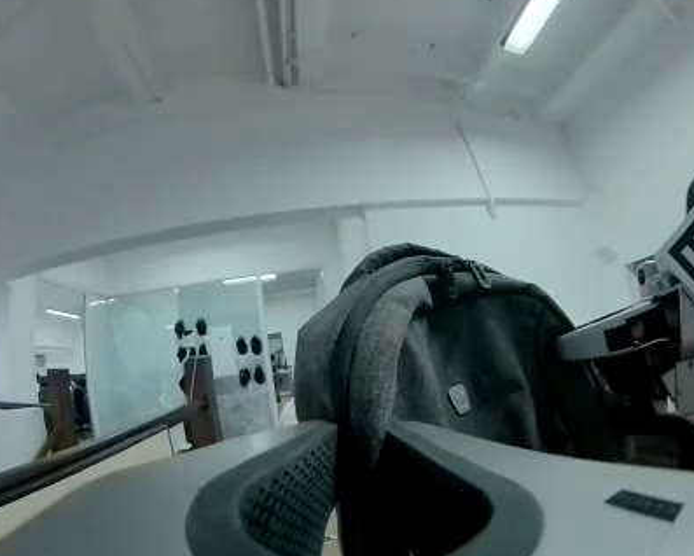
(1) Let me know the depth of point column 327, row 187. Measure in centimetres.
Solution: Looks like 181.0 cm.
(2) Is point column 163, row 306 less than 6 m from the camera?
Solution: Yep.
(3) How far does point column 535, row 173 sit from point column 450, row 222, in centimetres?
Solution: Best guess: 118.4 cm.
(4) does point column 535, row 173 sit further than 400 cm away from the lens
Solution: Nope.
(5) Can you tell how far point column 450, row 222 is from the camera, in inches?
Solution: Approximately 74.1 in.
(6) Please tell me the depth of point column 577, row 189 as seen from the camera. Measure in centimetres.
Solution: Close to 215.2 cm.
